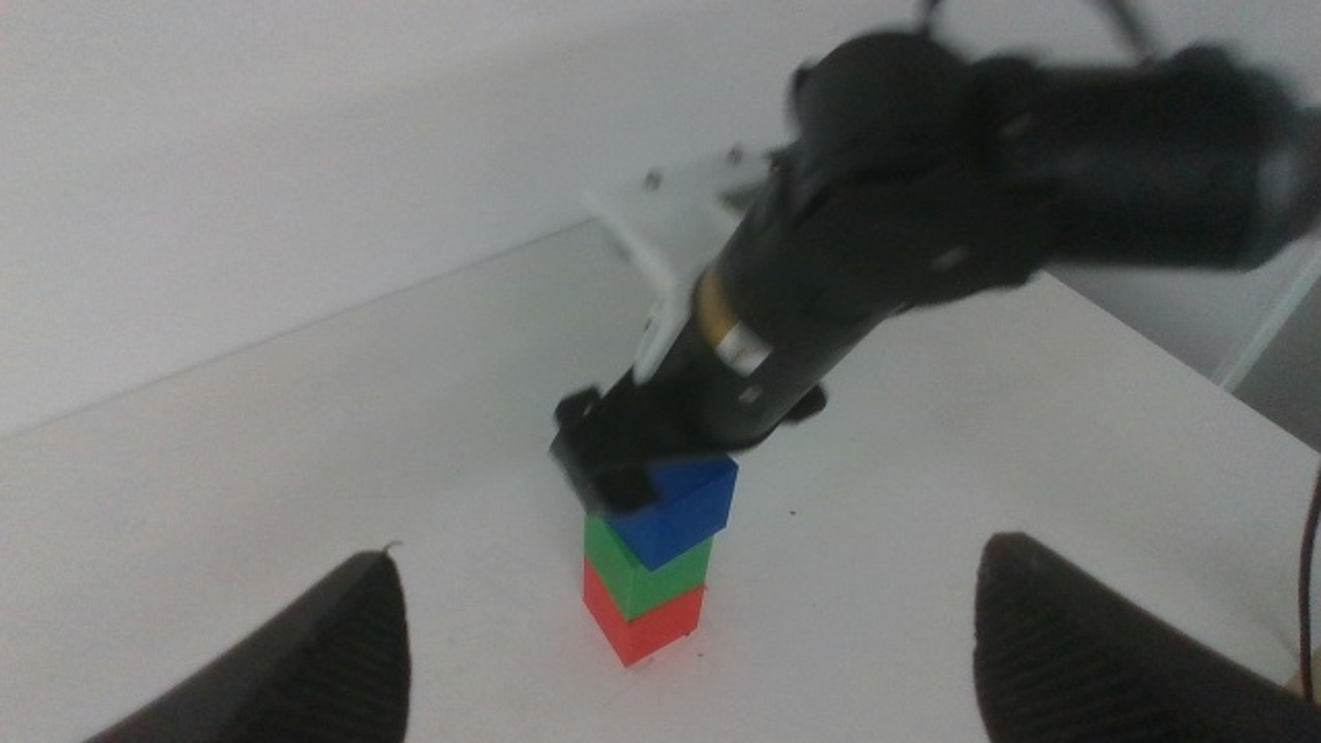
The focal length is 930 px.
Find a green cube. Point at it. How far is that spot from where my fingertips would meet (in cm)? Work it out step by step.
Where the fingertips would meet: pixel (699, 600), depth ≈ 11.9 cm
Green cube: pixel (640, 587), depth ≈ 47.7 cm
Forward = object depth - fingertip depth = 47.7 - 11.9 = 35.8 cm
Right of the fingertips ≈ -1.9 cm
Down from the fingertips ≈ 7.9 cm
Distance = √(forward² + right² + down²) = √(35.8² + (-1.9)² + 7.9²) = 36.7 cm
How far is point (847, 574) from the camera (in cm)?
58.0
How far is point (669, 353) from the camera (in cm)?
34.1
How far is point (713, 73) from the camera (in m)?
0.803
